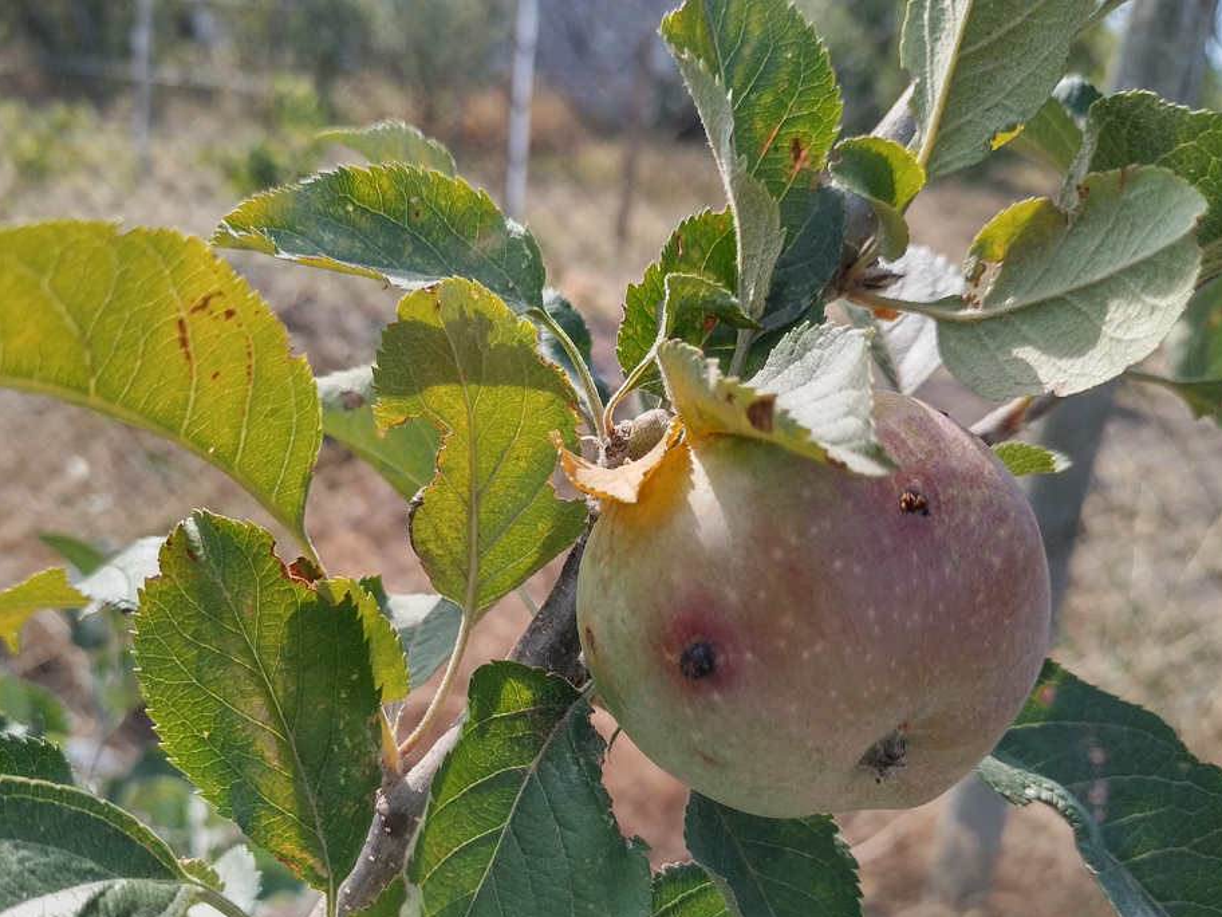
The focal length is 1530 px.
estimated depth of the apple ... 20 cm
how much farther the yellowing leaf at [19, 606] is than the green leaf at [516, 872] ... 7 cm
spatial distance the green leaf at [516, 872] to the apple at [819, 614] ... 6 cm
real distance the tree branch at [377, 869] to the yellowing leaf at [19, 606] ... 9 cm
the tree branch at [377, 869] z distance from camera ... 25 cm
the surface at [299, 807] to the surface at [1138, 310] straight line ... 15 cm
